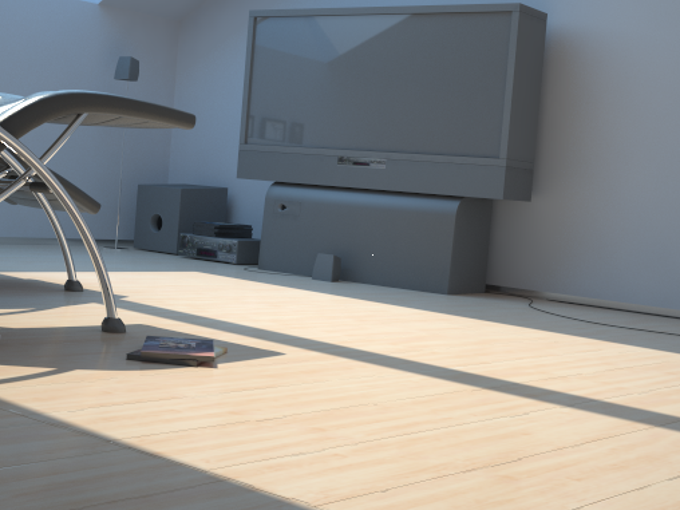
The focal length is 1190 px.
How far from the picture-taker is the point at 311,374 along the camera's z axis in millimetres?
3084

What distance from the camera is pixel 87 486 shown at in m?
1.82

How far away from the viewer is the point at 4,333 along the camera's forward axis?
335 cm

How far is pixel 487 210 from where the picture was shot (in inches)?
243

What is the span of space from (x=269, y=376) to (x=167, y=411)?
1.88ft

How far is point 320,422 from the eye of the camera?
2463 millimetres

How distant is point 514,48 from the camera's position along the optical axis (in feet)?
18.8

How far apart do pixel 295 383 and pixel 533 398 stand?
60 cm

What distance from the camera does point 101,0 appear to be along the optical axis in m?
7.31

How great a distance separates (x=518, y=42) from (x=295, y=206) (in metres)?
1.52

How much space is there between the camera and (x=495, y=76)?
5.81 m

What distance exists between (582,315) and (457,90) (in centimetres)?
132

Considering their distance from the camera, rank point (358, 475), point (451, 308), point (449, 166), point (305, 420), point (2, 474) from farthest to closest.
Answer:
point (449, 166), point (451, 308), point (305, 420), point (358, 475), point (2, 474)

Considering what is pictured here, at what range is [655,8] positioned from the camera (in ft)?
18.8

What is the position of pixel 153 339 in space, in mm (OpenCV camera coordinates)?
(-517, 234, 3285)

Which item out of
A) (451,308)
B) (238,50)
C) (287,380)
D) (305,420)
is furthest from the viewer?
(238,50)

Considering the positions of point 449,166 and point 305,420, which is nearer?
point 305,420

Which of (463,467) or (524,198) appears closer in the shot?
(463,467)

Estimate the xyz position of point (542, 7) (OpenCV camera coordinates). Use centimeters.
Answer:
(104, -127, 611)

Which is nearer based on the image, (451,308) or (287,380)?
(287,380)

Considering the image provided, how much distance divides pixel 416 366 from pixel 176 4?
4838 millimetres

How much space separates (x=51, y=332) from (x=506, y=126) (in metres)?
2.96

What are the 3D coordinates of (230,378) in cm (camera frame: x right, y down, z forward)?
(-27, 30, 292)
